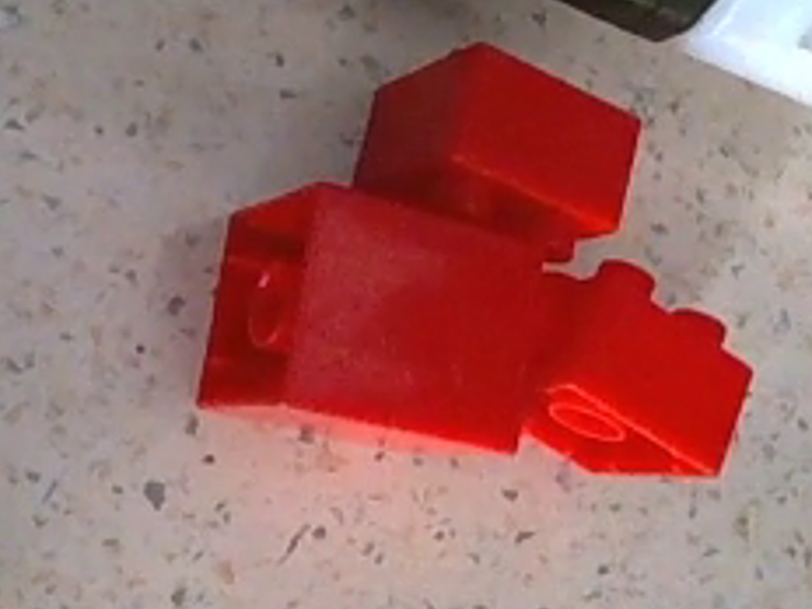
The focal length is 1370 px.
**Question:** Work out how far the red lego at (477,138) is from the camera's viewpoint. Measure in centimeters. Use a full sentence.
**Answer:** From where the picture was taken, the red lego at (477,138) is about 19.9 cm away.

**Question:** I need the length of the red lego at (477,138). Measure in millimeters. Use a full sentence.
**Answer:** Tip to tip, the red lego at (477,138) measures about 42 mm.

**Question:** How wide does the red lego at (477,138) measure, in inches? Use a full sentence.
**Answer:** The estimated width of the red lego at (477,138) is 1.0 in.

